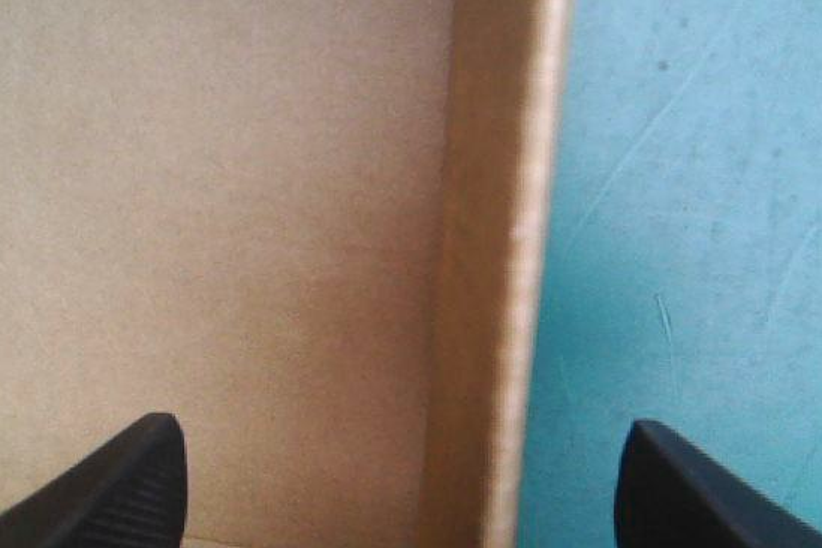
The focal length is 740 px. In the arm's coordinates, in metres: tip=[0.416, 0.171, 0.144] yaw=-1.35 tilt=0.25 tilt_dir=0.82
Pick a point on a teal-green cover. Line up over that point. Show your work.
Teal-green cover: pixel (710, 286)
Where the gripper would land: (431, 374)
Gap right in the picture ~ 0.063 m
Gap up in the picture ~ 0.024 m
Picture right, in the arm's axes = (cos(yaw), sin(yaw)) = (cos(-1.35), sin(-1.35)) = (0.219, -0.976)
Picture up, in the arm's axes = (-sin(yaw), cos(yaw)) = (0.976, 0.219)
Move = gap right * picture right + gap up * picture up = 0.063 * (0.219, -0.976) + 0.024 * (0.976, 0.219) = (0.037, -0.056) m
Goal = tip + move = (0.416, 0.171) + (0.037, -0.056) = (0.453, 0.115) m
Length of the move = sqrt(0.037**2 + (-0.056)**2) = 0.067 m
Lined up before moving (within 0.02 m)? 0.067 >= 0.02, so no
